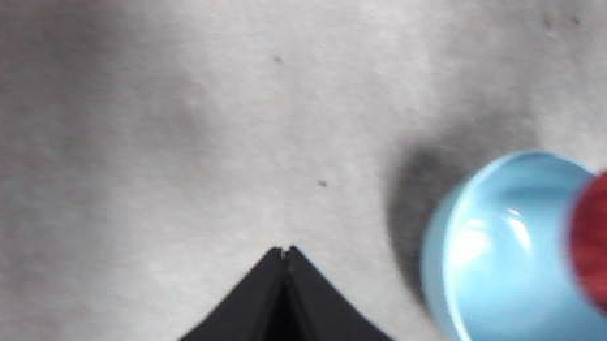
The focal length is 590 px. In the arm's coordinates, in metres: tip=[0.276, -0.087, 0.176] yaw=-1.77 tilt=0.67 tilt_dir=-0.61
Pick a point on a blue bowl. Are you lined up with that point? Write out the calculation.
Blue bowl: at (503, 292)
Where the gripper would land, going straight down: (182, 284)
Error right in the picture ≈ 0.184 m
Error up in the picture ≈ -0.005 m
Picture right, in the arm's axes = (cos(yaw), sin(yaw)) = (cos(-1.77), sin(-1.77)) = (-0.198, -0.980)
Picture up, in the arm's axes = (-sin(yaw), cos(yaw)) = (0.980, -0.198)
Move = error right * picture right + error up * picture up = 0.184 * (-0.198, -0.980) + (-0.005) * (0.980, -0.198) = (-0.041, -0.179) m
Target = tip + move = (0.276, -0.087) + (-0.041, -0.179) = (0.235, -0.266) m
Length of the move = sqrt((-0.041)^2 + (-0.179)^2) = 0.184 m
Lined up (within 0.02 m)? 0.184 >= 0.02, so no
